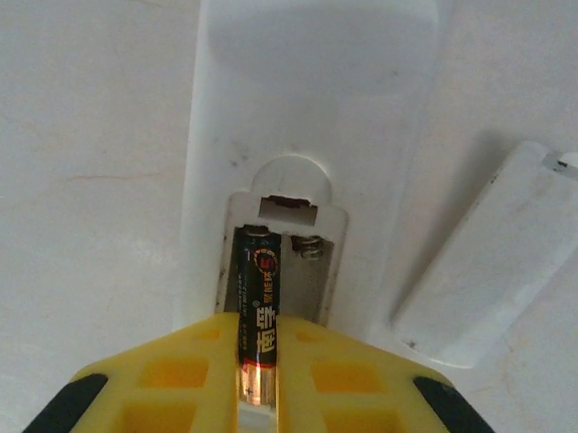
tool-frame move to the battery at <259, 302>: 0.0 centimeters left, 1.3 centimeters up, 0.4 centimeters back
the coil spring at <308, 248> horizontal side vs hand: right
